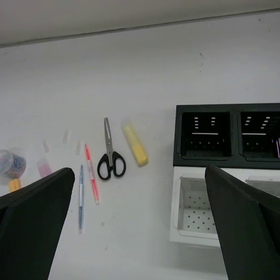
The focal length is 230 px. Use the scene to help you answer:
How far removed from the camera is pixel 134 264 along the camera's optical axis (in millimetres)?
426

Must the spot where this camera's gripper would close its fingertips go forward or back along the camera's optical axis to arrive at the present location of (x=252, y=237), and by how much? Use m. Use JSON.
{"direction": "back", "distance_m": 0.066}

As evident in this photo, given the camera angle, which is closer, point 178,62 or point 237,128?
point 237,128

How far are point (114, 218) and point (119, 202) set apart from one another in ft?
0.106

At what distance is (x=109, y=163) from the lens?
0.514 meters

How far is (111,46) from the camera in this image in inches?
26.22

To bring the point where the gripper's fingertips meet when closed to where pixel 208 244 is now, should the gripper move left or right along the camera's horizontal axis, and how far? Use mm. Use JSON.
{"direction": "right", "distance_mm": 90}

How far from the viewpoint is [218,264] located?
0.393 metres

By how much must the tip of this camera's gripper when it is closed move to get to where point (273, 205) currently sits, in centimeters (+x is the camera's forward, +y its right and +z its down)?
(-6.8, 4.9, 0.3)

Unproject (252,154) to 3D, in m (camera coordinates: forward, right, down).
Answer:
(0.433, 0.216, 0.027)

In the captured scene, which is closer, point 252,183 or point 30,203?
point 30,203

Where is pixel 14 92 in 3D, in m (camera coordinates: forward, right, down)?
(0.684, -0.368, -0.140)

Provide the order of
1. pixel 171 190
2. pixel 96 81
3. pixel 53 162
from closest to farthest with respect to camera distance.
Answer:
pixel 171 190 < pixel 53 162 < pixel 96 81

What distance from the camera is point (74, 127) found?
0.582m

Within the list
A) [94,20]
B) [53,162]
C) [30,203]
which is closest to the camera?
[30,203]

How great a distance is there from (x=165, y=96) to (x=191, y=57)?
13.0 centimetres

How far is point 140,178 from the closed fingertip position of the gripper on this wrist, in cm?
34.5

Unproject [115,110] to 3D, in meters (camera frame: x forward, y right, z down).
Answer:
(0.572, -0.061, -0.073)

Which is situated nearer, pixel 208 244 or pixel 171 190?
pixel 208 244

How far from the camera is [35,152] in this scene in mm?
580

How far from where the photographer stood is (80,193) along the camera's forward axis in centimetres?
50.6

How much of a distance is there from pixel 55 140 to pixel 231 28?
0.535 meters

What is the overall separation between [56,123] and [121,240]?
1.110 ft

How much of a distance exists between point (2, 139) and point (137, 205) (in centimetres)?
41.6

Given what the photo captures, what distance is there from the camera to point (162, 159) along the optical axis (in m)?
0.494

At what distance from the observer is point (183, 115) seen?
0.383 metres

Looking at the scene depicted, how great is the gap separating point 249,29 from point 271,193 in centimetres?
44.5
